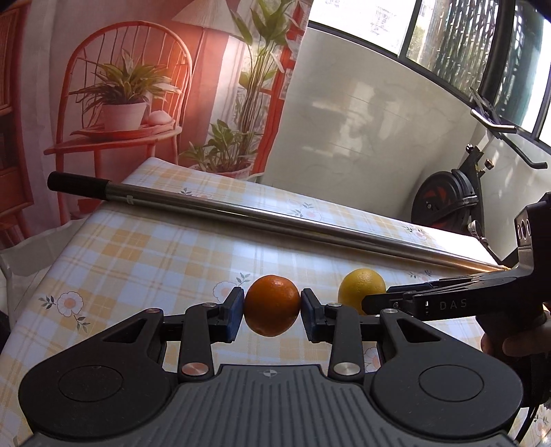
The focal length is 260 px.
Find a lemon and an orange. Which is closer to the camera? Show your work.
Lemon: pixel (360, 283), depth ≈ 25.5 cm
Orange: pixel (272, 300), depth ≈ 13.5 cm
Compare the depths: 13.5 < 25.5
Closer: orange
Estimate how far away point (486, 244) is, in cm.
77.3
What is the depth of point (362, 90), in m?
1.186
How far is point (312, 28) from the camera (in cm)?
98.7
